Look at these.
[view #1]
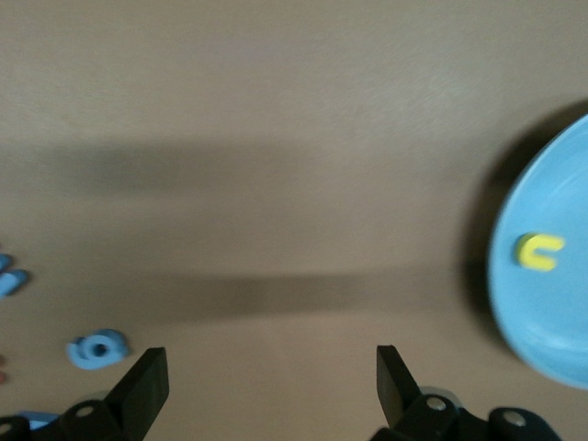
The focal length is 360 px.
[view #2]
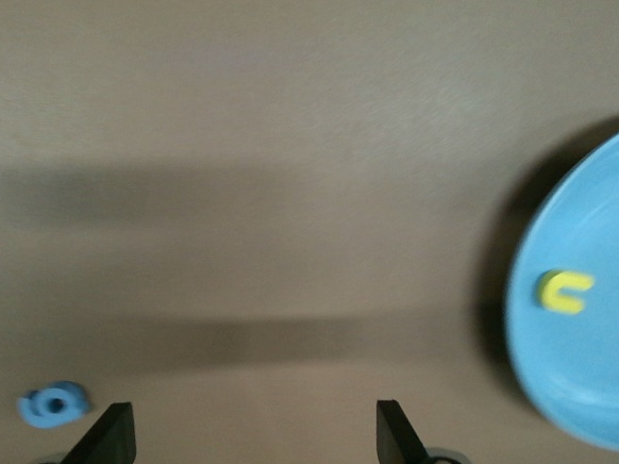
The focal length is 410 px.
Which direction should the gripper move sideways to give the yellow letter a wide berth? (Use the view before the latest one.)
left
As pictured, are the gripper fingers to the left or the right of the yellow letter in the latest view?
left
